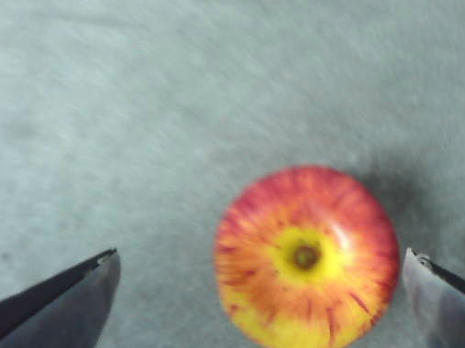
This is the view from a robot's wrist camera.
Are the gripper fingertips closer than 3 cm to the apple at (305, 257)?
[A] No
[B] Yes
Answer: [B] Yes
